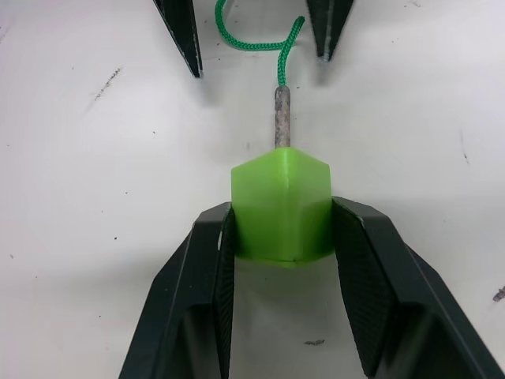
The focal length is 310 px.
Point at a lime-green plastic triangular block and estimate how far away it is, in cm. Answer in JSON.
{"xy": [281, 207], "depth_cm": 7.8}
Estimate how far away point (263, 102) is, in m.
0.112
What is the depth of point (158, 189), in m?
0.104
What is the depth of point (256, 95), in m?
0.113
